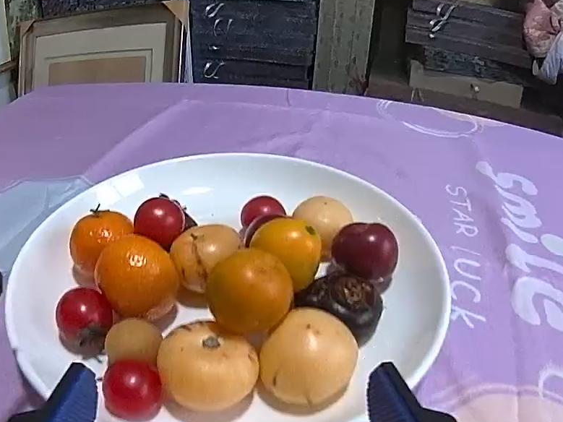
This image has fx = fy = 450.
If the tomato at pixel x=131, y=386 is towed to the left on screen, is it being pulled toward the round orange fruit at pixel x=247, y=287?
no
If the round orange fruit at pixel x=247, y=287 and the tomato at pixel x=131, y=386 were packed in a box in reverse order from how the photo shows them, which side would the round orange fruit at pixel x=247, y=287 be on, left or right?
left
